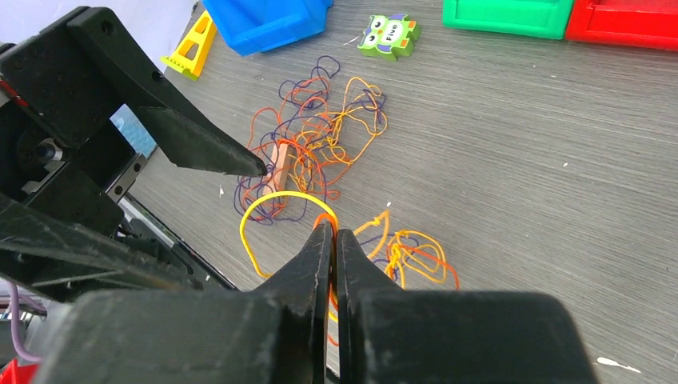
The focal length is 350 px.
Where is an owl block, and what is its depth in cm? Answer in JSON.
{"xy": [392, 32], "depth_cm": 42.2}
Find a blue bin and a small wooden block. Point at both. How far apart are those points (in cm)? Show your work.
Blue bin: pixel (290, 18), depth ≈ 46.3 cm
Small wooden block: pixel (281, 154), depth ≈ 47.1 cm
Gap in the image plane ≈ 18.3 cm
Depth gap = 47.1 - 46.3 = 0.8 cm
Distance = sqrt(gap in the image plane^2 + depth gap^2) = sqrt(18.3^2 + 0.8^2) = 18.3 cm
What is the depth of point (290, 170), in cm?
47.2
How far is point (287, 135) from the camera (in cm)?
49.3
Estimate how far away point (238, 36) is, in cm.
51.2
